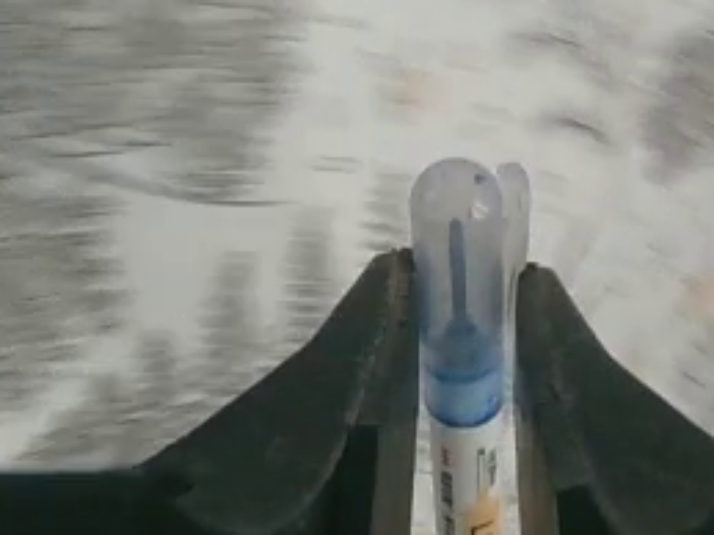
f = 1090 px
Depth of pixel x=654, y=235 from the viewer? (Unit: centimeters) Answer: roughly 30.5 centimeters
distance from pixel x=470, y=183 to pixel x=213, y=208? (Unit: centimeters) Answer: roughly 7.7 centimeters
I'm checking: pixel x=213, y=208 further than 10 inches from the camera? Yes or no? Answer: no
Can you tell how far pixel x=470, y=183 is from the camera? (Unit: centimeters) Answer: roughly 13.7 centimeters
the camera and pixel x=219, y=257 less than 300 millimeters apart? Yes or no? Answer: yes
